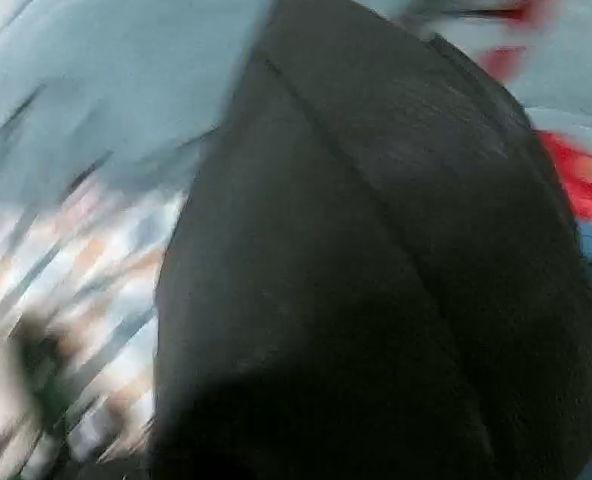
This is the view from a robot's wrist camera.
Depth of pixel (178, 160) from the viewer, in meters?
Somewhere near 0.659 meters.
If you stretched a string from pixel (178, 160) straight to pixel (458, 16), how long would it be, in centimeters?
Roughly 53.2 centimeters.
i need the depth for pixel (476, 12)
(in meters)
Looks like 0.705 meters.
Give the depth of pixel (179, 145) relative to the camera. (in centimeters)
Around 64.0 centimeters.
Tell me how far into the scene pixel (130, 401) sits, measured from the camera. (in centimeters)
Close to 47.1 centimeters.
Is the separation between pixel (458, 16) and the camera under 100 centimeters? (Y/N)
Y.
